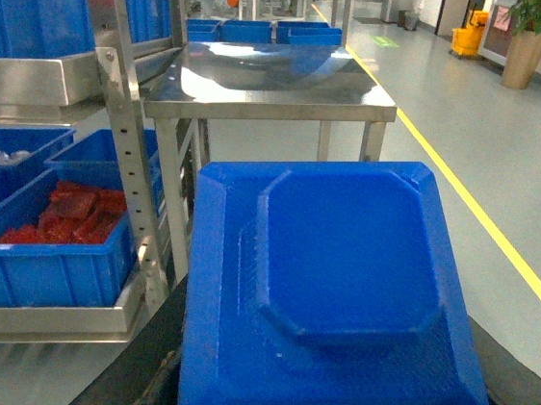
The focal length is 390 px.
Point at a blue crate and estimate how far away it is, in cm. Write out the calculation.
Pixel: (363, 309)
Edges: (189, 283), (459, 283)
Size in the image = 459 - 189 = 270 px
Actual size ~ 4.4 cm
Distance = focal length * actual size / size in the image = 390 * 4.4 / 270 = 6.4 cm
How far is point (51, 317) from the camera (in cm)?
87.9
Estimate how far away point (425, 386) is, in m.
0.06
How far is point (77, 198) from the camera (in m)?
1.17
